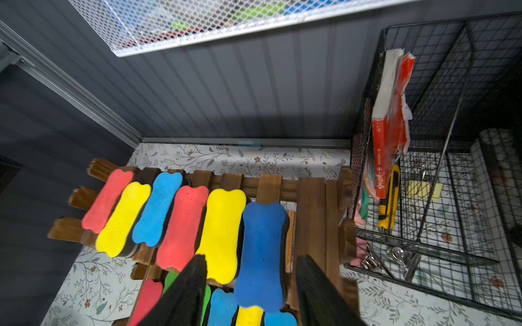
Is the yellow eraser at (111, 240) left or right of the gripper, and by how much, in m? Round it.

0.14 meters to the left, approximately.

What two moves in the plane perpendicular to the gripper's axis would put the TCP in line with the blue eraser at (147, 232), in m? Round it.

Move the gripper 0.10 meters to the left and 0.05 meters down.

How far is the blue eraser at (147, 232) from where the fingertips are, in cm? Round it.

approx 13 centimeters

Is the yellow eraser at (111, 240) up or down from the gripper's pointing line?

You'd move down.

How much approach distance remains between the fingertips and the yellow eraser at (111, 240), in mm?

69 millimeters ahead.

